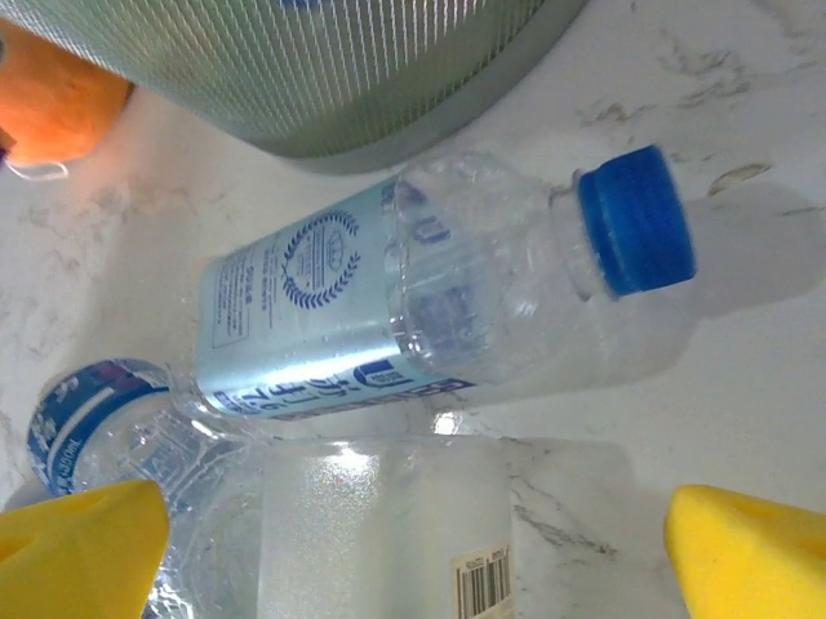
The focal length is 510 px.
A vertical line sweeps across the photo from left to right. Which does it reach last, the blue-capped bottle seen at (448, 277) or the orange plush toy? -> the blue-capped bottle
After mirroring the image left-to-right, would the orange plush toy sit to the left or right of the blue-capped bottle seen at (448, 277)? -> right
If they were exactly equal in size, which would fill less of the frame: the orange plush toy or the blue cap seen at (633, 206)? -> the orange plush toy
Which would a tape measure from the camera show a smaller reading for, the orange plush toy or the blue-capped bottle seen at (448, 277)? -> the blue-capped bottle
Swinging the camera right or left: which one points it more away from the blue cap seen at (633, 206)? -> left
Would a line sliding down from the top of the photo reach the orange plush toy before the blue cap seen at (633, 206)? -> yes
